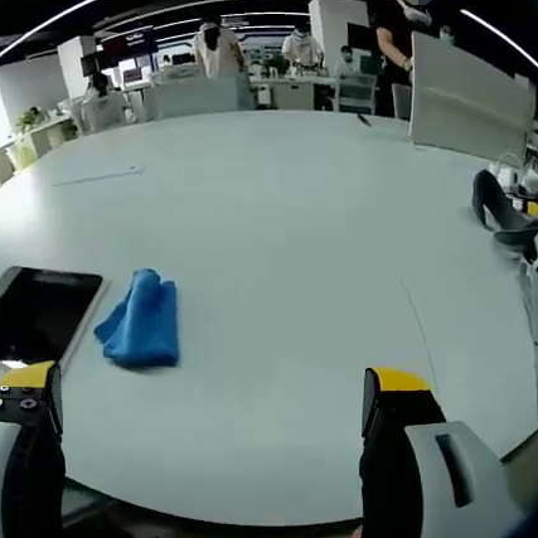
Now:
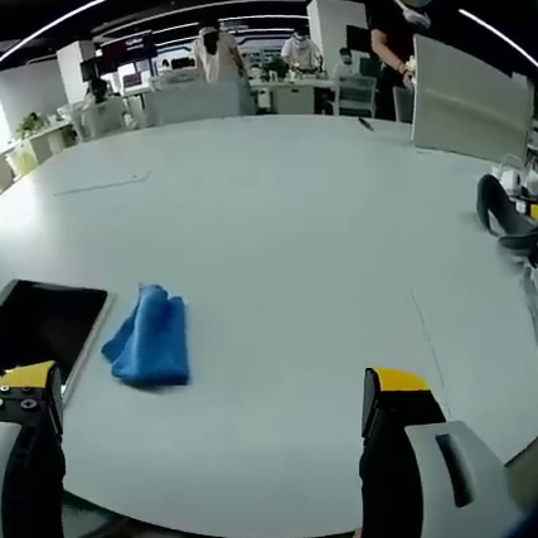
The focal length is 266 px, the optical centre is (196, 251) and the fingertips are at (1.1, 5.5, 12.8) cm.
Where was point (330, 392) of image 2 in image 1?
[323, 384]
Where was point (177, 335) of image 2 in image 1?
[168, 318]
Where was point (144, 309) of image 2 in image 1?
[137, 293]
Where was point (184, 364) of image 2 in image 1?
[175, 346]
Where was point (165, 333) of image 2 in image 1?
[157, 315]
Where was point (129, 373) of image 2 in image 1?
[120, 353]
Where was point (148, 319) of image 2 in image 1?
[140, 302]
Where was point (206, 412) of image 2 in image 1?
[195, 394]
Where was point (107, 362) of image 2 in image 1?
[99, 343]
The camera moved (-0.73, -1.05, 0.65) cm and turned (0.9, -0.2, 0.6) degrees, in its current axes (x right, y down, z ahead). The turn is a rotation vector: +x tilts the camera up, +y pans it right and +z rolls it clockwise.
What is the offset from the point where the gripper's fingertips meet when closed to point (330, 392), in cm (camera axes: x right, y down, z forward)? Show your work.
In image 1: (323, 384)
Lens distortion: too large to triangulate
Estimated depth ~ 18.0 cm
Right of the camera ~ 11.2 cm
Down from the camera ~ 11.9 cm
From the fingertips = (right, down, depth) - fingertips = (11.2, 11.9, 18.0) - (1.1, 5.5, 12.8) = (10.1, 6.4, 5.2) cm
Between the fingers? no
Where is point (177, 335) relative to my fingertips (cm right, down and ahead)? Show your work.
In image 1: (168, 318)
Lens distortion: too large to triangulate
Estimated depth ~ 24.6 cm
Right of the camera ~ -1.9 cm
Down from the camera ~ 8.1 cm
From the fingertips = (right, down, depth) - fingertips = (-1.9, 8.1, 24.6) - (1.1, 5.5, 12.8) = (-3.0, 2.6, 11.8) cm
Between the fingers? no
